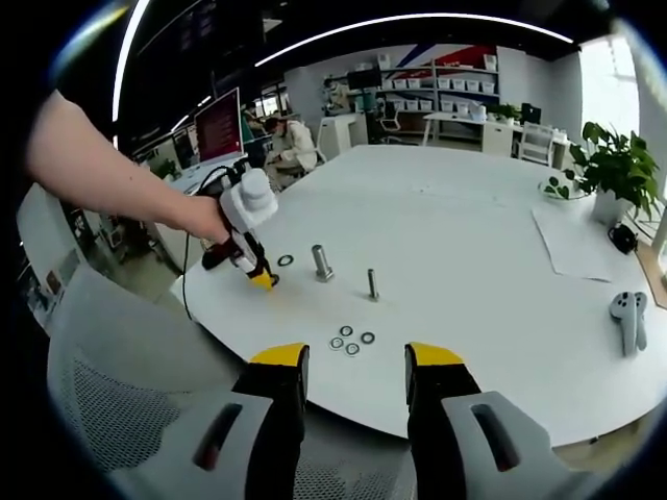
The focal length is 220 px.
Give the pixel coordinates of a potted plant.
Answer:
(610,167)

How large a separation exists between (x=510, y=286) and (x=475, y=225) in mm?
189

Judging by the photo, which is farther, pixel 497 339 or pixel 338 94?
pixel 338 94

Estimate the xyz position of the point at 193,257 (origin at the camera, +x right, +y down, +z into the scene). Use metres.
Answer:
(-1.476, 0.094, 1.717)

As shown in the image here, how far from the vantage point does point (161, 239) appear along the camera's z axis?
142.9 centimetres

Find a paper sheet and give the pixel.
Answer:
(573, 244)

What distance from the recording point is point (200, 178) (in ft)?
1.905

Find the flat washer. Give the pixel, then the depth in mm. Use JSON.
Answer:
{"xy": [285, 261], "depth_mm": 449}

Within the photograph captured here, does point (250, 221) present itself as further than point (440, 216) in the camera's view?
No

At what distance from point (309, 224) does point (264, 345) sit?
13.20 inches

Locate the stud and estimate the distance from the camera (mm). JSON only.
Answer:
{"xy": [322, 263], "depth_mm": 367}

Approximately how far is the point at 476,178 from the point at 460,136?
15.787ft

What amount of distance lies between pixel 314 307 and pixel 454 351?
0.734 feet

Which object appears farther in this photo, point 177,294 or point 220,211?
point 177,294

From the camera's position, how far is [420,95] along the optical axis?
4220mm

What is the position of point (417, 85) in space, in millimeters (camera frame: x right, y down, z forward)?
(1704, -3992, 4122)

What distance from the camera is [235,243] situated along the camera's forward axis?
0.295 m

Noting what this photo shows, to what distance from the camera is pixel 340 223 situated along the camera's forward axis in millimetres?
535

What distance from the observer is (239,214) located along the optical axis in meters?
0.272

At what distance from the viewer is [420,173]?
727 millimetres

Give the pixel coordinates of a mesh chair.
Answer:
[115,406]

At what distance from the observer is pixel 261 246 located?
0.376m
